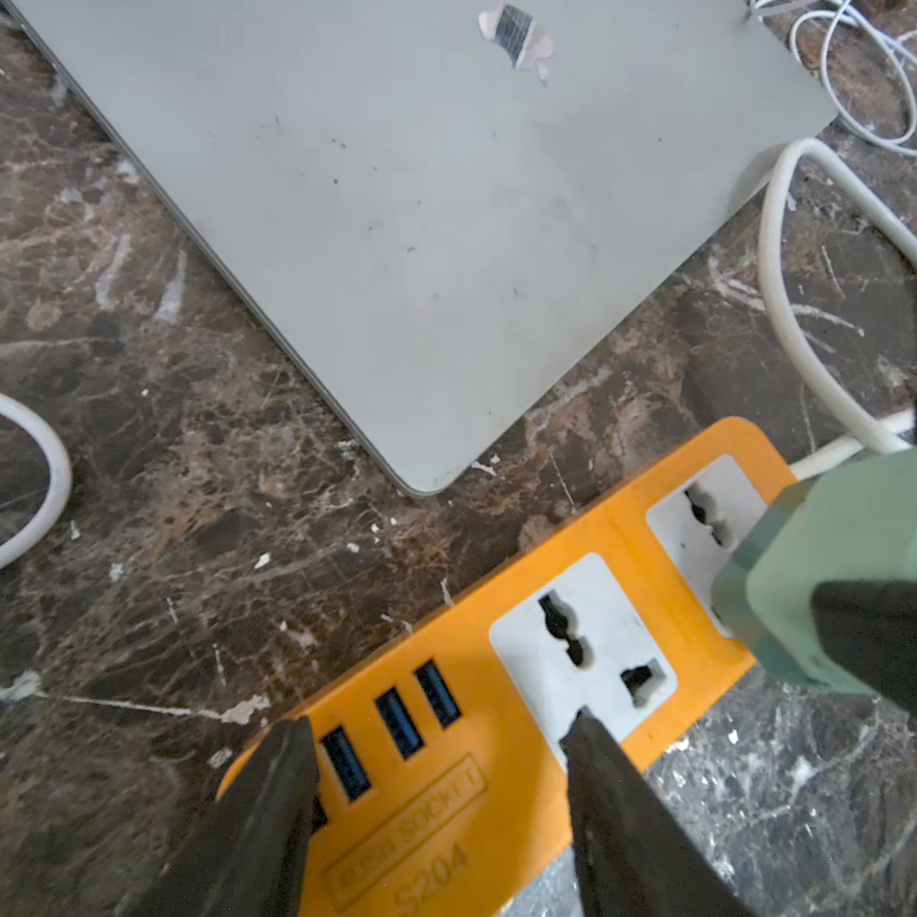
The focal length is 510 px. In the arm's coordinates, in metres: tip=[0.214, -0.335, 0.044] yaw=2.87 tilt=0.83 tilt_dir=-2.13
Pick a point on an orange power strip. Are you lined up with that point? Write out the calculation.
Orange power strip: at (452, 823)
Where the gripper would land if lowered vertically: (420, 739)
Error right in the picture: about 0.007 m
Error up in the picture: about -0.014 m
Picture right, in the arm's axes = (cos(yaw), sin(yaw)) = (cos(2.87), sin(2.87)) = (-0.963, 0.268)
Picture up, in the arm's axes = (-sin(yaw), cos(yaw)) = (-0.268, -0.963)
Move = error right * picture right + error up * picture up = 0.007 * (-0.963, 0.268) + (-0.014) * (-0.268, -0.963) = (-0.003, 0.015) m
New position = tip + move = (0.214, -0.335) + (-0.003, 0.015) = (0.211, -0.320) m
Distance to move = sqrt((-0.003)^2 + 0.015^2) = 0.015 m
Lined up (within 0.02 m)? 0.015 < 0.02, so yes
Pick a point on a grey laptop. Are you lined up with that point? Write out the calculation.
Grey laptop: at (442, 215)
Where the gripper would land if lowered vertically: (420, 739)
Error right in the picture: about 0.012 m
Error up in the picture: about 0.142 m
Picture right, in the arm's axes = (cos(yaw), sin(yaw)) = (cos(2.87), sin(2.87)) = (-0.963, 0.268)
Picture up, in the arm's axes = (-sin(yaw), cos(yaw)) = (-0.268, -0.963)
Move = error right * picture right + error up * picture up = 0.012 * (-0.963, 0.268) + 0.142 * (-0.268, -0.963) = (-0.050, -0.134) m
New position = tip + move = (0.214, -0.335) + (-0.050, -0.134) = (0.164, -0.469) m
Distance to move = sqrt((-0.050)^2 + (-0.134)^2) = 0.143 m
Lined up (within 0.02 m)? 0.143 >= 0.02, so no
